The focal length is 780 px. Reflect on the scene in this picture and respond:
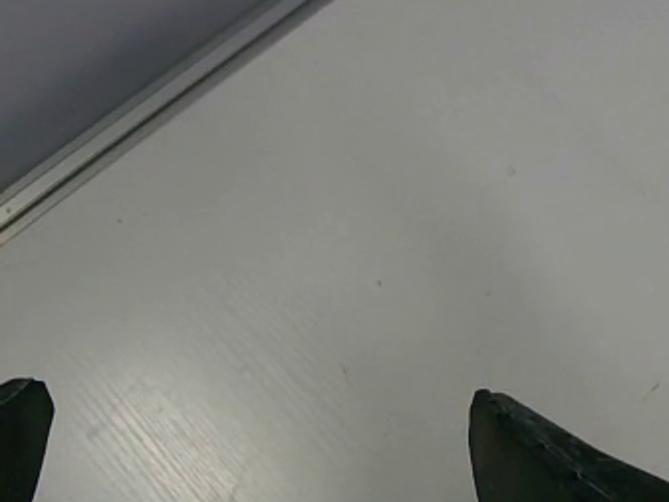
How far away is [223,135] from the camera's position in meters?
0.452

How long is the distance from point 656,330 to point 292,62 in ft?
0.882

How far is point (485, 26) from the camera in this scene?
0.521 meters

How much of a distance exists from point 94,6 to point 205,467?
0.787 feet

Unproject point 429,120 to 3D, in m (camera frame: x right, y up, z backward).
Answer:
(0.057, 0.079, -0.487)

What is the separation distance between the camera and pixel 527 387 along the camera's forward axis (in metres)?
0.438

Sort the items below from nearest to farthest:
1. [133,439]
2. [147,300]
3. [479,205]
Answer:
[133,439] → [147,300] → [479,205]

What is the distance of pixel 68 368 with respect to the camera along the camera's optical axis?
1.271 ft

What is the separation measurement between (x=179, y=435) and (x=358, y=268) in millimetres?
135

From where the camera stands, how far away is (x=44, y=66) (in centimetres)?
40.2

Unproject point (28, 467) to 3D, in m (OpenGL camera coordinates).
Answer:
(-0.055, -0.039, -0.135)

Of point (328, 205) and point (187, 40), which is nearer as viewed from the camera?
point (328, 205)

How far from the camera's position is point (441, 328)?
44.0 centimetres

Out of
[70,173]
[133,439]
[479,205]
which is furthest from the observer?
[479,205]

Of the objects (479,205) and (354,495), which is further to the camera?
(479,205)

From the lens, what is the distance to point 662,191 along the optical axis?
506mm

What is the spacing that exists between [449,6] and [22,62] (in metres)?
0.272

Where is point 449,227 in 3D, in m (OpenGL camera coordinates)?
(0.067, 0.013, -0.464)

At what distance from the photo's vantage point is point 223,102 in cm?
46.0

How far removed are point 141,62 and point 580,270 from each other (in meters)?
0.289

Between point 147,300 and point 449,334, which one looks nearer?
point 147,300

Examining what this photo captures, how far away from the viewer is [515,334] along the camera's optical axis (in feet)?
1.472

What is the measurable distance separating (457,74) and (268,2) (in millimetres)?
129
